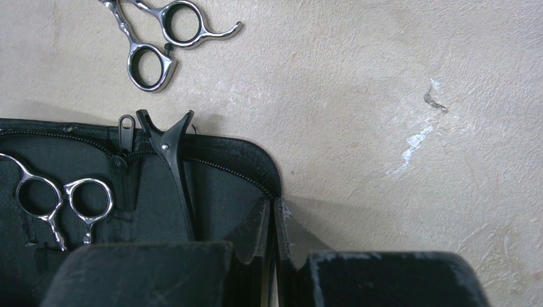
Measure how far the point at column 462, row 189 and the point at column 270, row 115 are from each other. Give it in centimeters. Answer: ~10.1 centimeters
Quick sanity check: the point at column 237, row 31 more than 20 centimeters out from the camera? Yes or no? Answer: no
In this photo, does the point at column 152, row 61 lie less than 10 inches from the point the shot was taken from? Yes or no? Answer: yes
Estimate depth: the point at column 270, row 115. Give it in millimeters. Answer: 148 millimeters or so.
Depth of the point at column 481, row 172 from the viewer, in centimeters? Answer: Maybe 12.8 centimeters.
